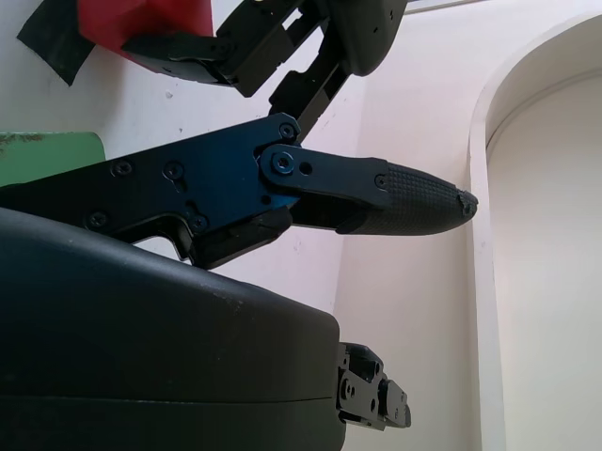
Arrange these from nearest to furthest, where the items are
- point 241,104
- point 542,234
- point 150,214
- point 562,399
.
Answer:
point 150,214
point 241,104
point 562,399
point 542,234

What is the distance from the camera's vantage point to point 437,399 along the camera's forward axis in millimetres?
601

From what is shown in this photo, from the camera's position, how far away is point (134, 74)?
0.230 metres

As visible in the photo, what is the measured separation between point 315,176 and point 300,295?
1.476 feet

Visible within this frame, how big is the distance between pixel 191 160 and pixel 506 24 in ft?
3.774

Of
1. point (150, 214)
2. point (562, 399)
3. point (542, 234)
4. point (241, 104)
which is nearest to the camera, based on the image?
point (150, 214)

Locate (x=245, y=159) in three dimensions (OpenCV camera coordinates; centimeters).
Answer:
(-1.5, -1.6, 8.7)

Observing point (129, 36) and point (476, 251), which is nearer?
point (129, 36)

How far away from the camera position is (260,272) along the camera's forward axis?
1.336 ft

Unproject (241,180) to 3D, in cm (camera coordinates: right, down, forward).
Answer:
(-1.6, -1.0, 8.5)

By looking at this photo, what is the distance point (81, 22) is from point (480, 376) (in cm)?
58.0

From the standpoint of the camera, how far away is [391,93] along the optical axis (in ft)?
2.985

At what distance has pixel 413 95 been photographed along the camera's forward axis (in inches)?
35.51

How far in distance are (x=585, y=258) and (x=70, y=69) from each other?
2.658 ft

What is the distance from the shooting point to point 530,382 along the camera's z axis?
607 mm

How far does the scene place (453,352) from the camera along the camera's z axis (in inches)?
24.65

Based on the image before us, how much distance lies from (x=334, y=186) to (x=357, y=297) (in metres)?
0.621

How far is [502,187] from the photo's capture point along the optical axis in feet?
2.627

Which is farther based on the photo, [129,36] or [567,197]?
[567,197]

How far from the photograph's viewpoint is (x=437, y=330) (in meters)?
0.645

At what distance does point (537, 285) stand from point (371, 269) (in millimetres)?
305

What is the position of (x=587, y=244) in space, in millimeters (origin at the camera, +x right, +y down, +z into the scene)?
(522, 34, 686)

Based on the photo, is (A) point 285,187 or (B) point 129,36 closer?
(A) point 285,187
